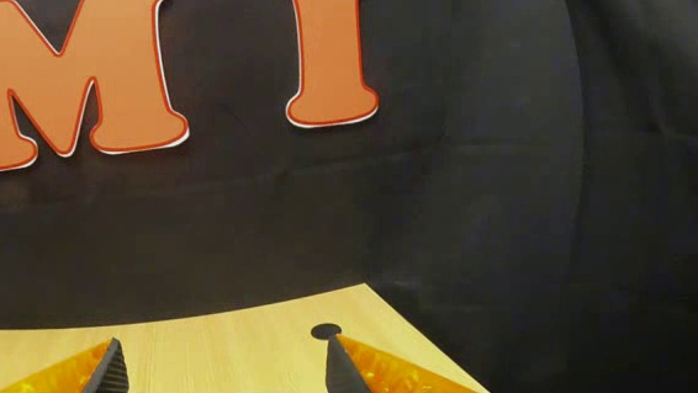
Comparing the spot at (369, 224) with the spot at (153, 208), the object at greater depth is the spot at (369, 224).
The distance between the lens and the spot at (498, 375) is 780 mm.
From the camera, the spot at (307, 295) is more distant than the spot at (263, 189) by 142 mm.
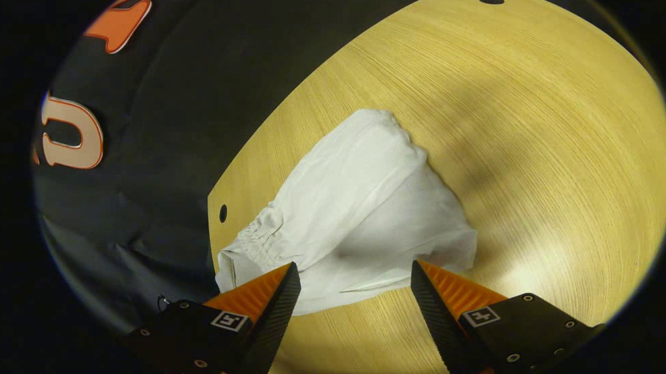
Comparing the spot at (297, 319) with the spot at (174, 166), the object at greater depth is the spot at (174, 166).
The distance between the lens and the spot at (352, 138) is 249 mm.
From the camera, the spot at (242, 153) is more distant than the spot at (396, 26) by 262 mm.
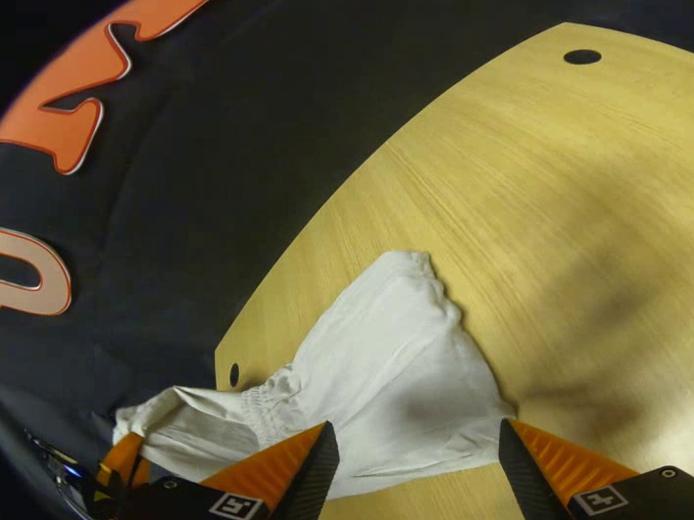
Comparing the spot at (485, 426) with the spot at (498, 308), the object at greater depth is the spot at (498, 308).
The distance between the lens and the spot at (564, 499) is 49 mm.
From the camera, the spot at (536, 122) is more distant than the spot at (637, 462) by 181 mm.
